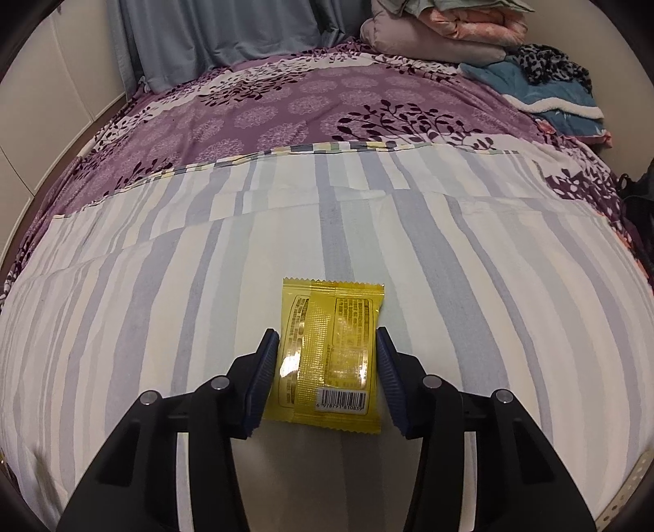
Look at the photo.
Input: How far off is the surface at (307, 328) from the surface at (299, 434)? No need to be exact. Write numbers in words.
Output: two inches
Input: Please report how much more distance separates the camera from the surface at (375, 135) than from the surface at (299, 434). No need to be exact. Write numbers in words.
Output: eleven inches
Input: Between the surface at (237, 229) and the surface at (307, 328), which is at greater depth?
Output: the surface at (237, 229)
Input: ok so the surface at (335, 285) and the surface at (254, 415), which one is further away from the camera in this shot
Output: the surface at (335, 285)
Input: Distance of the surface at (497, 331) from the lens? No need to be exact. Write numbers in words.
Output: five inches
